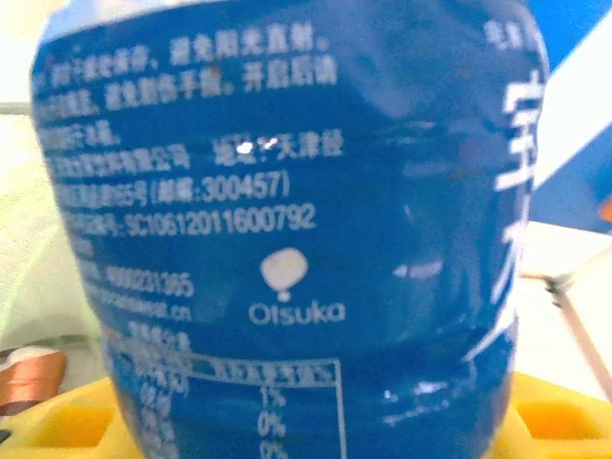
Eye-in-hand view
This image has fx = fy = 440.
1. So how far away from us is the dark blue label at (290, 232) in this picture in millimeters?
roughly 50 mm
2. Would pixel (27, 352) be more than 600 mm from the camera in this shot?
no
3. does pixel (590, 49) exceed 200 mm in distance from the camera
yes
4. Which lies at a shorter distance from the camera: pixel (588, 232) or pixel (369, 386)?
pixel (369, 386)
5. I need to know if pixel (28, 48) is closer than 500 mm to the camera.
yes
